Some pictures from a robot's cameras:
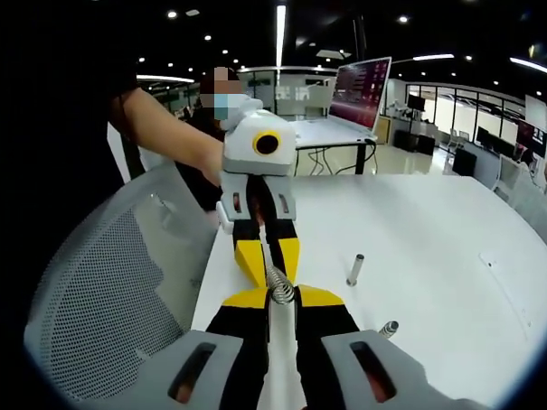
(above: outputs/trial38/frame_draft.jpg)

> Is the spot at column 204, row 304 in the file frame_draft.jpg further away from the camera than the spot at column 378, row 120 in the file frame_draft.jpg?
no
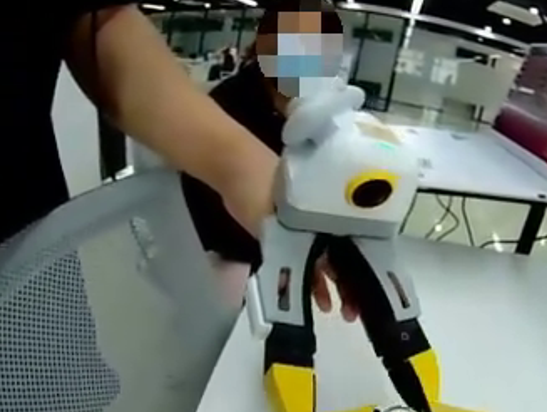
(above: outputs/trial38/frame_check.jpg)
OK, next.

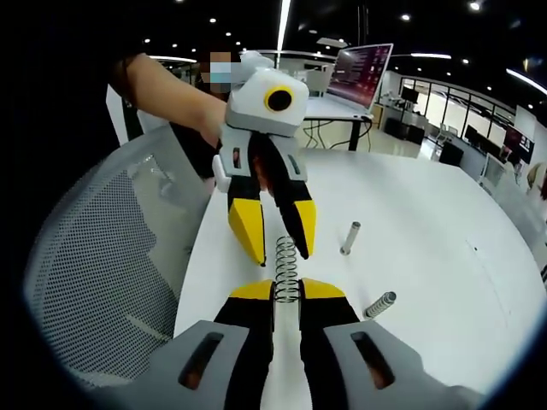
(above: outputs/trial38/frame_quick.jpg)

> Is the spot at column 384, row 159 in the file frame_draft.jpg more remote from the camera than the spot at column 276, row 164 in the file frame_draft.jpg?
yes
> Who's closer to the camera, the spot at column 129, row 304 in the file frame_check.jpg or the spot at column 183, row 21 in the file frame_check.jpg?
The closer one is the spot at column 129, row 304 in the file frame_check.jpg.
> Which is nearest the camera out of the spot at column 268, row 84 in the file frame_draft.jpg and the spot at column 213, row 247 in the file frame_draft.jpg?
The spot at column 213, row 247 in the file frame_draft.jpg is closer.
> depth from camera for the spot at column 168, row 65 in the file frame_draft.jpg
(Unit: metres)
I'd say 3.800 metres.
